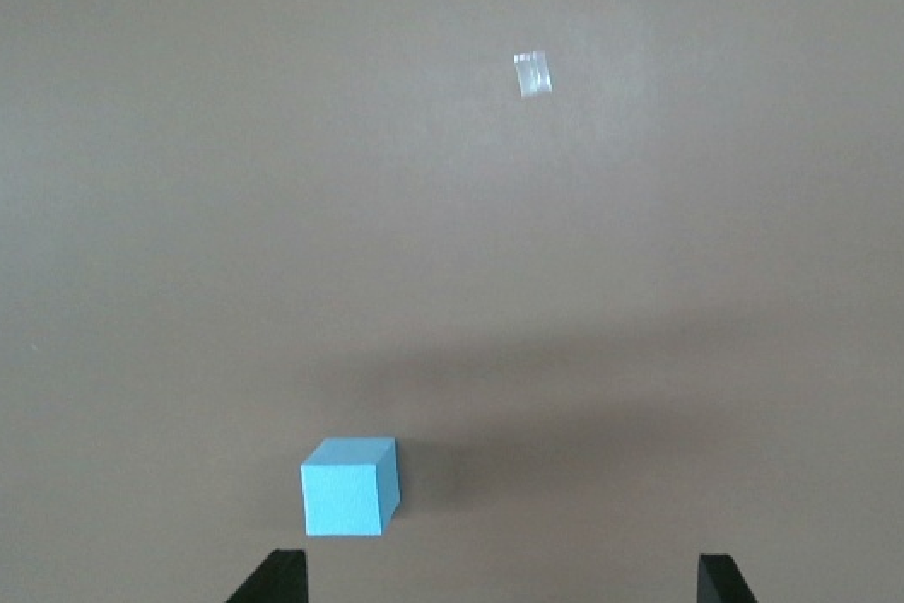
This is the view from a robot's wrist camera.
the blue block @ (x=351, y=489) depth along approach from the gripper tips (cm):
33.9
left or right from the gripper to the blue block @ (x=351, y=489):
left
